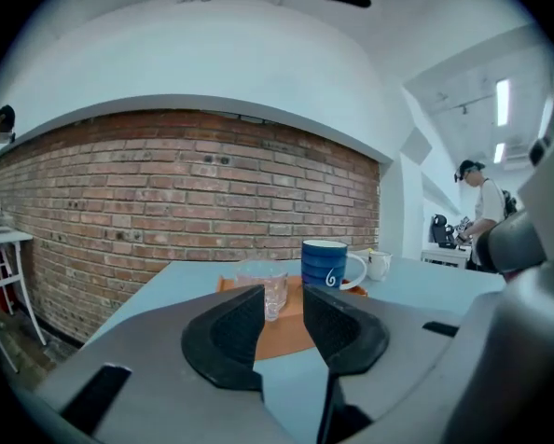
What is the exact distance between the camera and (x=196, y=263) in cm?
51.5

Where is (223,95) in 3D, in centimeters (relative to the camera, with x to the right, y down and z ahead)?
(-21.5, -49.4, 42.1)

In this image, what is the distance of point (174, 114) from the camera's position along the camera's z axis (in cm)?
47.3

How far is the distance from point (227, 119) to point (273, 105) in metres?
0.230

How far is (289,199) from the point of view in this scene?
0.663 m

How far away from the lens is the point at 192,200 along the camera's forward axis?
0.527 meters

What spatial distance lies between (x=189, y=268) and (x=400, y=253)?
3.793 ft

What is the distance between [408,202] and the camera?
29.14 inches

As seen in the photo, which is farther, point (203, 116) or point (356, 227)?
point (356, 227)

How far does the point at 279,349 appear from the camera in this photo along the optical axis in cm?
15.7

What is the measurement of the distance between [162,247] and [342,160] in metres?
1.031

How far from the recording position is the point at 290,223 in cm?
66.6

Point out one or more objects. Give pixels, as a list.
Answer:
- glass (268,281)
- person (484,201)

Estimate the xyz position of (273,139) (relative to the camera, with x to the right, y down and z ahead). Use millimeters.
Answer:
(-18, -404, 629)

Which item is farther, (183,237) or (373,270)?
(183,237)

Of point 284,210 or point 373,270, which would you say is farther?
point 284,210

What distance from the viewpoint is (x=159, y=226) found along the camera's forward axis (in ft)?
1.585

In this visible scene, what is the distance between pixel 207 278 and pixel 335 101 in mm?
1011
